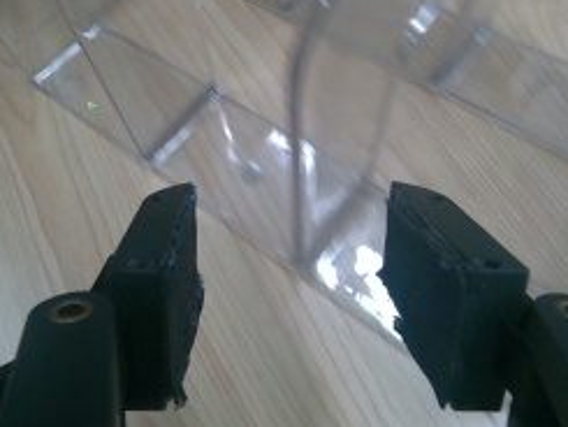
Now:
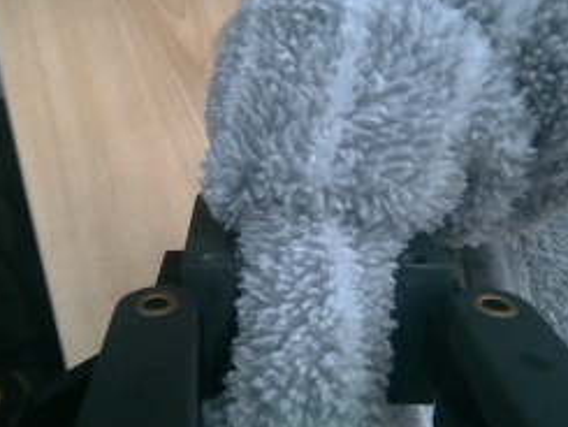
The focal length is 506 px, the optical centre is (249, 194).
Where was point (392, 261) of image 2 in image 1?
moved
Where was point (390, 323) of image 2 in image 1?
moved
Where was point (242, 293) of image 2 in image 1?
moved
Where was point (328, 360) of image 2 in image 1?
out of view
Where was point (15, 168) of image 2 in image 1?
out of view
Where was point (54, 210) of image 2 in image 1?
out of view
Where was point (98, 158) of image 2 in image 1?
out of view
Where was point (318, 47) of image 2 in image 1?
out of view
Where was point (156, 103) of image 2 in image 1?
out of view
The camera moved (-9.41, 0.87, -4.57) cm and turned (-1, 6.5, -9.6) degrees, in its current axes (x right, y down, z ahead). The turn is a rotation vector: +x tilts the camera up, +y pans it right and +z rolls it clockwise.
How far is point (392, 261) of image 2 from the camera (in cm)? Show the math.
Same point in image 1: it moved, so can't triangulate
Depth ≈ 7.7 cm
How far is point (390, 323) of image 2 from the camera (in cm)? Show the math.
Same point in image 1: it moved, so can't triangulate
Depth ≈ 7.5 cm
